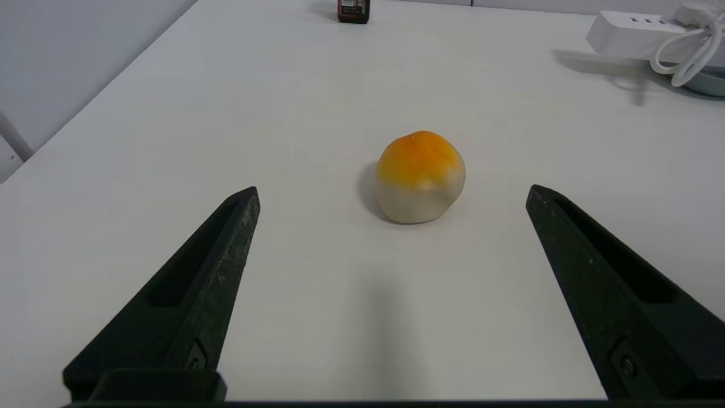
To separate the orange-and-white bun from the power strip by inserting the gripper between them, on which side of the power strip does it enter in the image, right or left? left
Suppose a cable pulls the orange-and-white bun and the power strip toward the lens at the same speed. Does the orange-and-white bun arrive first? yes
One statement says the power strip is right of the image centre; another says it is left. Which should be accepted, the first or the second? the first
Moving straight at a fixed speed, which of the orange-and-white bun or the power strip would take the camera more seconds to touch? the power strip
